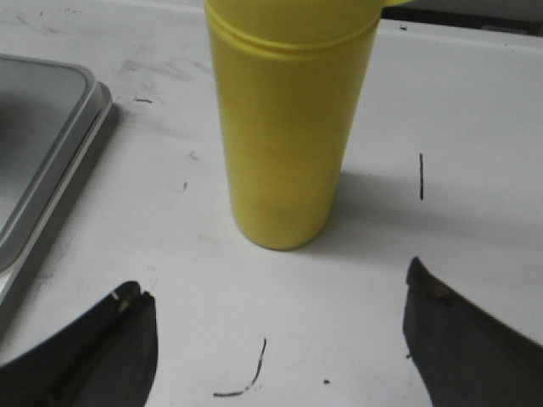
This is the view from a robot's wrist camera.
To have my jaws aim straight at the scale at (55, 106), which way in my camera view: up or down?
Up.

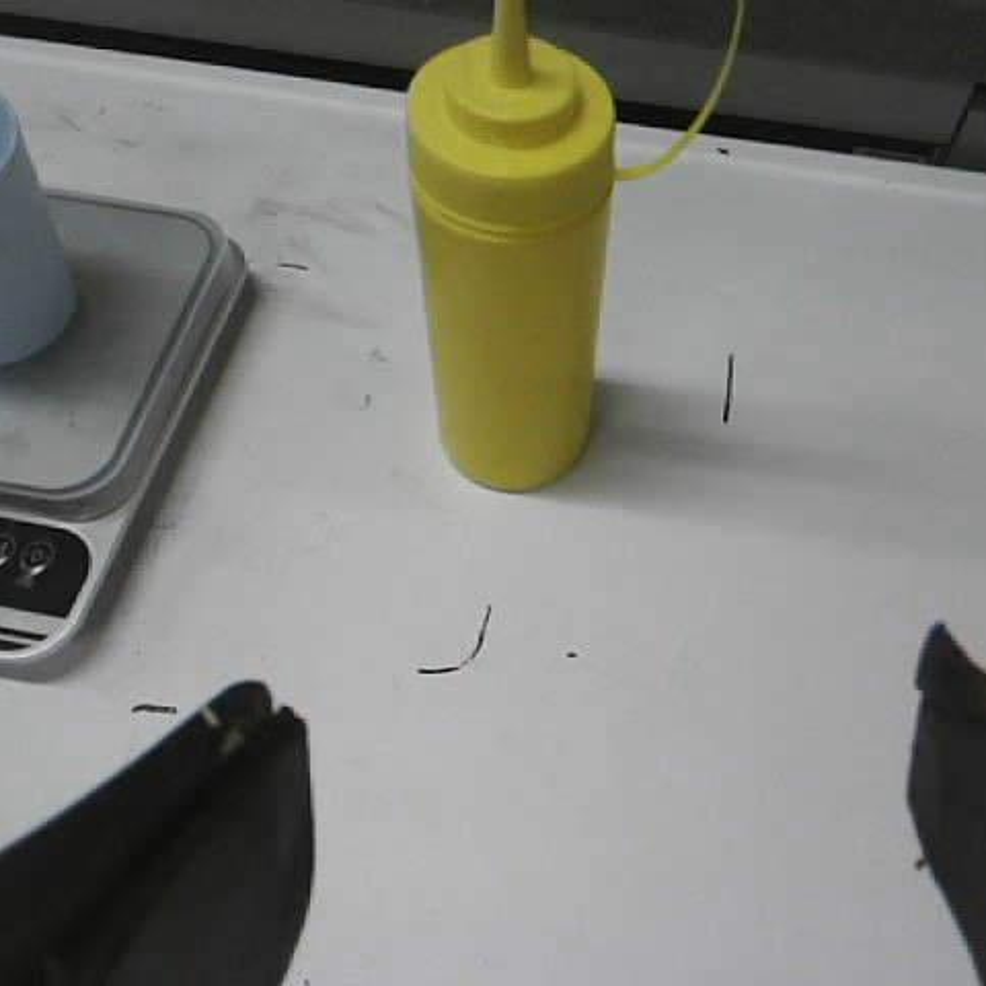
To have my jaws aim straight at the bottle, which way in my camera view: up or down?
Up.

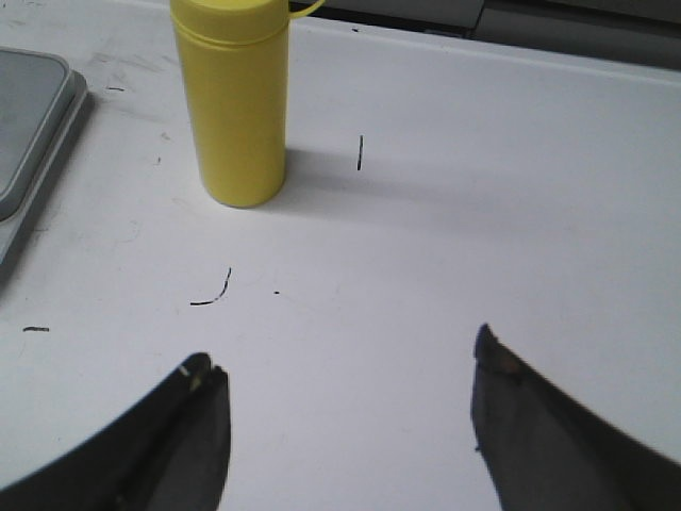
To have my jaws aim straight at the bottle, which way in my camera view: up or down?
Up.

